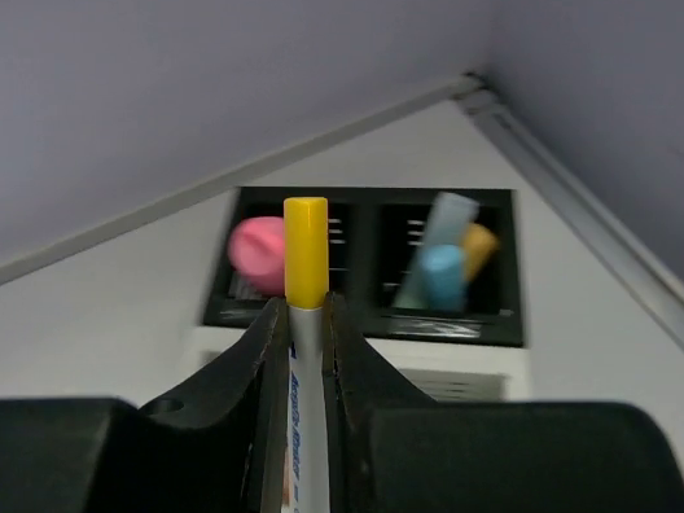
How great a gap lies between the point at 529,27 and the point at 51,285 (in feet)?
1.796

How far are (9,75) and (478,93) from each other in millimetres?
469

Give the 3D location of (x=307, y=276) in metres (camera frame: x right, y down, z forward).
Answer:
(-0.009, 0.005, 0.139)

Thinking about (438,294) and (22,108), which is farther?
(22,108)

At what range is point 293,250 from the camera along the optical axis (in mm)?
140

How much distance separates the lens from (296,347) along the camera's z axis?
148mm

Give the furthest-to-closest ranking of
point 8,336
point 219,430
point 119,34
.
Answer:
point 8,336 → point 119,34 → point 219,430

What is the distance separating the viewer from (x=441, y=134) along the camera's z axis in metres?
0.539

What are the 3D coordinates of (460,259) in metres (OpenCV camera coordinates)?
(0.066, 0.002, 0.288)

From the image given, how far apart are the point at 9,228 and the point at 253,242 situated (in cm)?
36.5

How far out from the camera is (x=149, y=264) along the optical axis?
491 mm

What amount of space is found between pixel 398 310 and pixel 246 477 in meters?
0.222

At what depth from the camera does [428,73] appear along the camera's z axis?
577 millimetres

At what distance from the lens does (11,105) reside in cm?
42.5

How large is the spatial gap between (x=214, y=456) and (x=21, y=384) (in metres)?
0.476

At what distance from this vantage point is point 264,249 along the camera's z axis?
29.6 cm

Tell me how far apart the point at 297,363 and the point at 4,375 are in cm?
41.5

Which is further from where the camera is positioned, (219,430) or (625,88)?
(625,88)

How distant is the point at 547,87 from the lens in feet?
1.742

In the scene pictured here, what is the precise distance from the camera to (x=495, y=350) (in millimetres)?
266

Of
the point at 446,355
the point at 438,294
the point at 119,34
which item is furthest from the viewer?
the point at 119,34

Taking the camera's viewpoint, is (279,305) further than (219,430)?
Yes

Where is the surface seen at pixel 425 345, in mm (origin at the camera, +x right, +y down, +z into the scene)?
(44, 47, 273)
